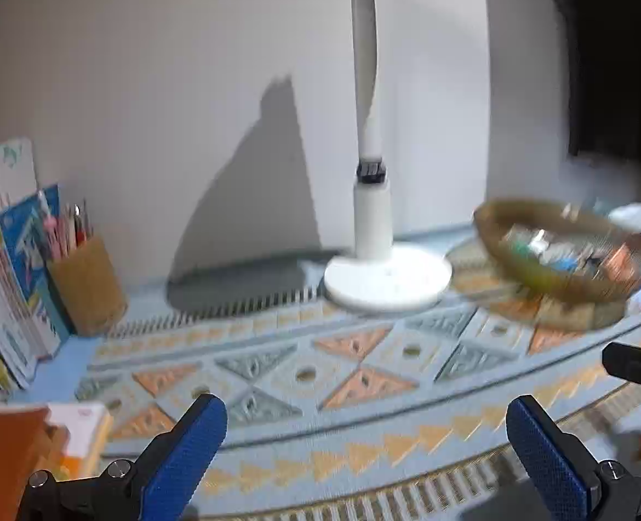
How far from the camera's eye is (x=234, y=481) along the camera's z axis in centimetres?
19.2

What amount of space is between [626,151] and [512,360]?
0.446 meters

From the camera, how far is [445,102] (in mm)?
429

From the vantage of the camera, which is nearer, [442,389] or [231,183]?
[442,389]

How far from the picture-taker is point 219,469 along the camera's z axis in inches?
7.95

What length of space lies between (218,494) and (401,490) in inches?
4.90

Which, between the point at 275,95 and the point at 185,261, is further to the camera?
the point at 185,261

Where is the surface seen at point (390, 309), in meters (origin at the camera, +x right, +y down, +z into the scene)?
(0.073, 0.050, 0.345)

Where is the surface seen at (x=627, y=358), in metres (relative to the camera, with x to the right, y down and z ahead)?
(0.151, 0.045, 0.110)

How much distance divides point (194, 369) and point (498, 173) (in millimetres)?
513

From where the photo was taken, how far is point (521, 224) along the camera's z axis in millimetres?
460

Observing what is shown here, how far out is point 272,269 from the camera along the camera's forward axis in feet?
1.567

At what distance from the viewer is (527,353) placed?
263 millimetres

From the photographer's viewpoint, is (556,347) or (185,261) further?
(185,261)

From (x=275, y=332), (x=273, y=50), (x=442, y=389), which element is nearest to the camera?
(x=442, y=389)

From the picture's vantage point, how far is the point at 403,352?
0.965 feet

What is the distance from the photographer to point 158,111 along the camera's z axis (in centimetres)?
38.8

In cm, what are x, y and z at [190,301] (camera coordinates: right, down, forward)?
(-17.7, 5.1, 43.2)

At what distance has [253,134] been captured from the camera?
0.423 meters

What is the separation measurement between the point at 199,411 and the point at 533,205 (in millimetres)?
533

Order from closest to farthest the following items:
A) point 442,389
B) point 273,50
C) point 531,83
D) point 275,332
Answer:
point 442,389
point 275,332
point 273,50
point 531,83

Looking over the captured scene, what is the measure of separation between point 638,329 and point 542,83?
1.364ft

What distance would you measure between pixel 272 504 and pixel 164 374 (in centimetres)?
18.6
